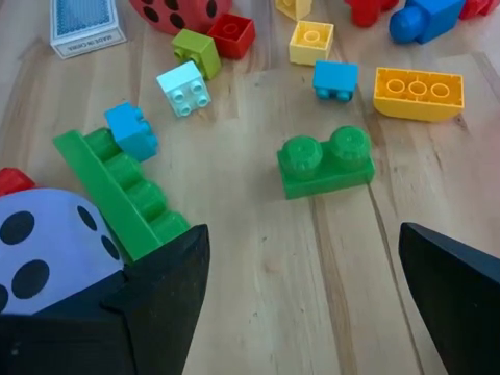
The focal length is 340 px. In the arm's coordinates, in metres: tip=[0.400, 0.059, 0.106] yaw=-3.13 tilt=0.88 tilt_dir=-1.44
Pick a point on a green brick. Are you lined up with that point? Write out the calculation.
Green brick: at (193, 45)
Going straight down, the gripper lands at: (323, 307)
Error right in the picture ≈ -0.095 m
Error up in the picture ≈ 0.201 m
Picture right, in the arm's axes = (cos(yaw), sin(yaw)) = (cos(-3.13), sin(-3.13)) = (-1.000, -0.012)
Picture up, in the arm's axes = (-sin(yaw), cos(yaw)) = (0.012, -1.000)
Move = error right * picture right + error up * picture up = -0.095 * (-1.000, -0.012) + 0.201 * (0.012, -1.000) = (0.097, -0.200) m
Goal = tip + move = (0.400, 0.059) + (0.097, -0.200) = (0.497, -0.141) m
Distance to move = sqrt(0.097^2 + (-0.200)^2) = 0.222 m
Lined up (within 0.02 m)? 0.222 >= 0.02, so no
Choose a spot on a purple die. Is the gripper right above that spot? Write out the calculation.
Purple die: at (33, 250)
Going straight down, the gripper lands at: (323, 307)
Error right in the picture ≈ -0.130 m
Error up in the picture ≈ 0.013 m
Picture right, in the arm's axes = (cos(yaw), sin(yaw)) = (cos(-3.13), sin(-3.13)) = (-1.000, -0.012)
Picture up, in the arm's axes = (-sin(yaw), cos(yaw)) = (0.012, -1.000)
Move = error right * picture right + error up * picture up = -0.130 * (-1.000, -0.012) + 0.013 * (0.012, -1.000) = (0.130, -0.011) m
Goal = tip + move = (0.400, 0.059) + (0.130, -0.011) = (0.530, 0.048) m
Distance to move = sqrt(0.130^2 + (-0.011)^2) = 0.130 m
Lined up (within 0.02 m)? 0.130 >= 0.02, so no
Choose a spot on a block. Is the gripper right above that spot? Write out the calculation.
Block: at (329, 166)
Going straight down, the gripper lands at: (323, 307)
Error right in the picture ≈ 0.009 m
Error up in the picture ≈ 0.086 m
Picture right, in the arm's axes = (cos(yaw), sin(yaw)) = (cos(-3.13), sin(-3.13)) = (-1.000, -0.012)
Picture up, in the arm's axes = (-sin(yaw), cos(yaw)) = (0.012, -1.000)
Move = error right * picture right + error up * picture up = 0.009 * (-1.000, -0.012) + 0.086 * (0.012, -1.000) = (-0.008, -0.086) m
Goal = tip + move = (0.400, 0.059) + (-0.008, -0.086) = (0.392, -0.027) m
Distance to move = sqrt((-0.008)^2 + (-0.086)^2) = 0.086 m
Lined up (within 0.02 m)? 0.086 >= 0.02, so no
